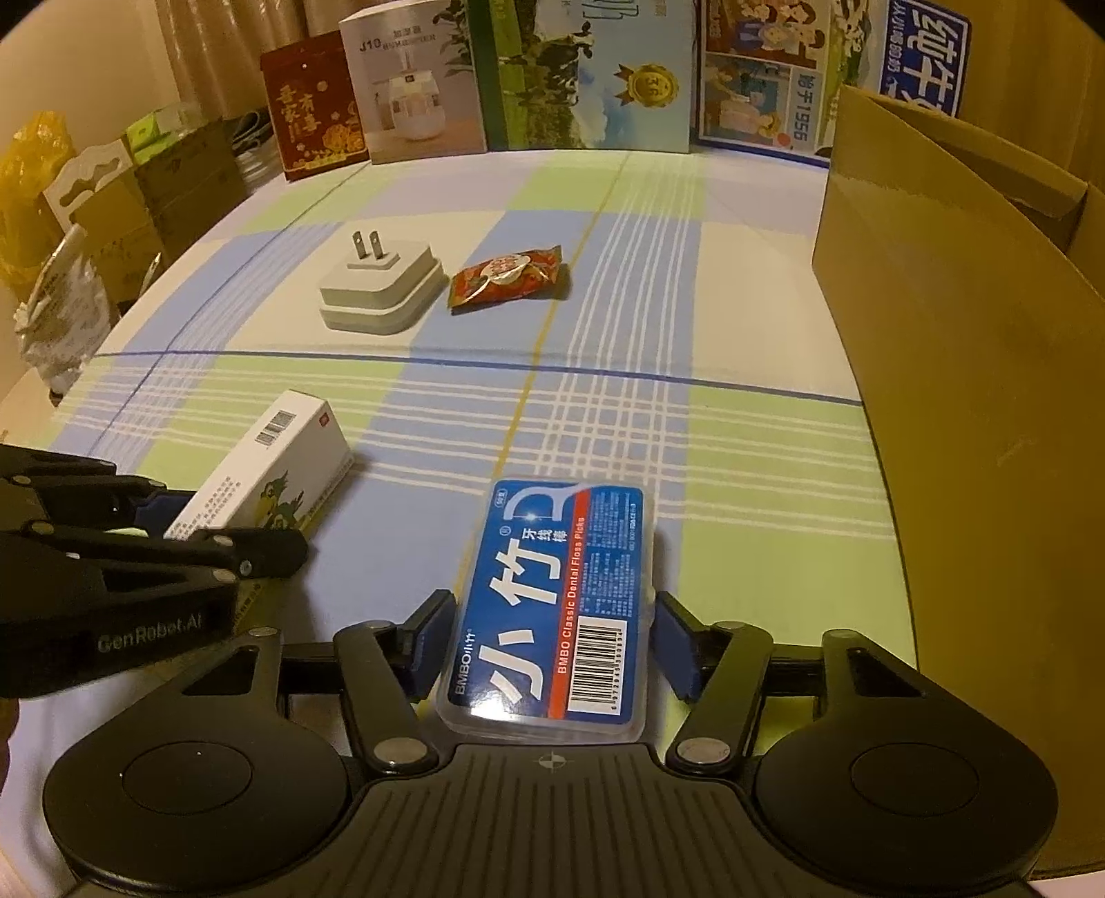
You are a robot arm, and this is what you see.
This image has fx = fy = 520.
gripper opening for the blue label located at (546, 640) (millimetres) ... 42
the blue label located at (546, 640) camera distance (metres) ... 0.117
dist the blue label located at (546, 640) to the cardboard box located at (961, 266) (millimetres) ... 167
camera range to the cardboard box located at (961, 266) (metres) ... 0.115
